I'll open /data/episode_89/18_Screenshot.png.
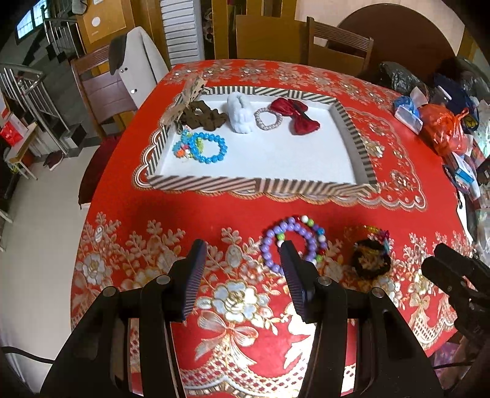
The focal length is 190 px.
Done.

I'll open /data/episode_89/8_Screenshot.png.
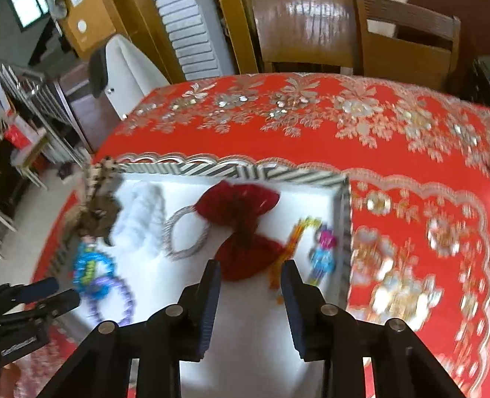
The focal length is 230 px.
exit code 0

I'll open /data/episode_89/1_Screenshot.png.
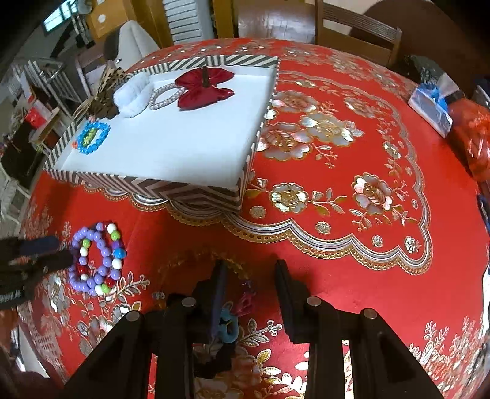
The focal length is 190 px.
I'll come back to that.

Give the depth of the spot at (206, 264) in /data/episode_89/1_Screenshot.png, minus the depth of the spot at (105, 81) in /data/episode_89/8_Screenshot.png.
-0.507m
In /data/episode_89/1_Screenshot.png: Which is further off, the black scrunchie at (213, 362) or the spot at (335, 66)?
the spot at (335, 66)
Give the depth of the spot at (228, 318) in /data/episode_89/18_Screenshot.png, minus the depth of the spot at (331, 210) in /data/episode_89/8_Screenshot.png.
-0.033m
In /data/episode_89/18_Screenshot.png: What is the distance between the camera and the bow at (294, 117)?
0.327m
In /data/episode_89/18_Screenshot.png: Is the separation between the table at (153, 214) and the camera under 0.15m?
no
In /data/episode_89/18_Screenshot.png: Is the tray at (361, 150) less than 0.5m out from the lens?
yes
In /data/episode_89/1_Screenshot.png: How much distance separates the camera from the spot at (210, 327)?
0.064m
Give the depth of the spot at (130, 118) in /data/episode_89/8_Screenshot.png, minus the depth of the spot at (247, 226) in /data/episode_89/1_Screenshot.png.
0.301m
